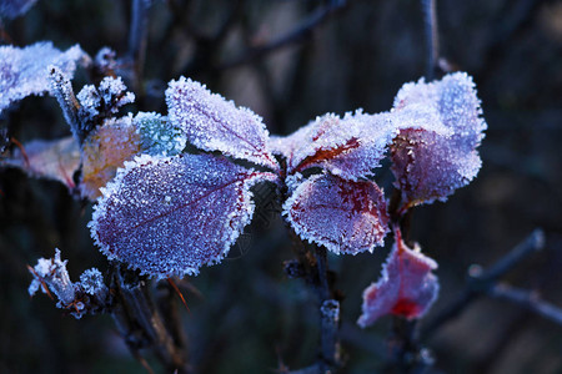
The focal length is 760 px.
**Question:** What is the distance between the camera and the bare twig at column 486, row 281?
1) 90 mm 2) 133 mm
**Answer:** 2

